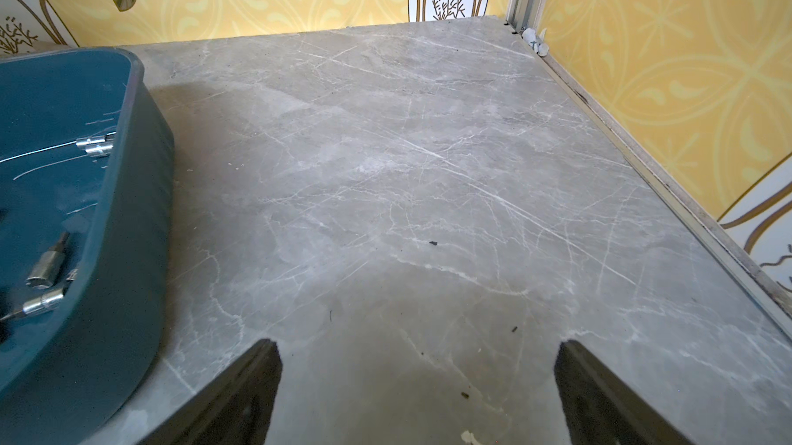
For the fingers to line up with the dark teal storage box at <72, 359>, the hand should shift 11.8 centimetres to the left.
